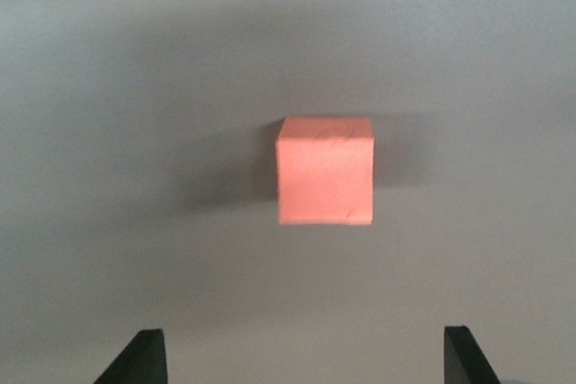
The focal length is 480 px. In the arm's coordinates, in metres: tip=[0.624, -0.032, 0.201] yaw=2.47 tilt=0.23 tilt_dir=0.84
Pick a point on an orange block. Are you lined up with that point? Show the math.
Orange block: at (324, 173)
Spot straight below the gripper: (320, 175)
Offset right in the picture ≈ 0.002 m
Offset up in the picture ≈ 0.002 m
Picture right, in the arm's axes = (cos(yaw), sin(yaw)) = (cos(2.47), sin(2.47)) = (-0.783, 0.622)
Picture up, in the arm's axes = (-sin(yaw), cos(yaw)) = (-0.622, -0.783)
Move = offset right × picture right + offset up × picture up = 0.002 × (-0.783, 0.622) + 0.002 × (-0.622, -0.783) = (-0.003, 0.000) m
New position = tip + move = (0.624, -0.032) + (-0.003, 0.000) = (0.621, -0.032) m
Distance to move = √((-0.003)² + 0.000²) = 0.003 m
Lined up (within 0.02 m)? 0.003 < 0.02, so yes
